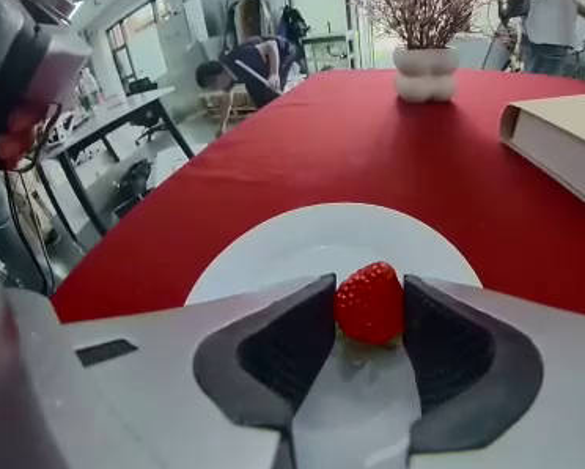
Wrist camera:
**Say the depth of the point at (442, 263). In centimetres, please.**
11.0 centimetres

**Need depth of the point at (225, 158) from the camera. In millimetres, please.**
287 millimetres

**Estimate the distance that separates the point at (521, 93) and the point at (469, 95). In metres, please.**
0.105 metres

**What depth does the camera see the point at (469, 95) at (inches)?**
10.1 inches

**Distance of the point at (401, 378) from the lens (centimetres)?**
9.4 centimetres

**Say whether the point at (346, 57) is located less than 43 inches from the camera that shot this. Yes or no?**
no

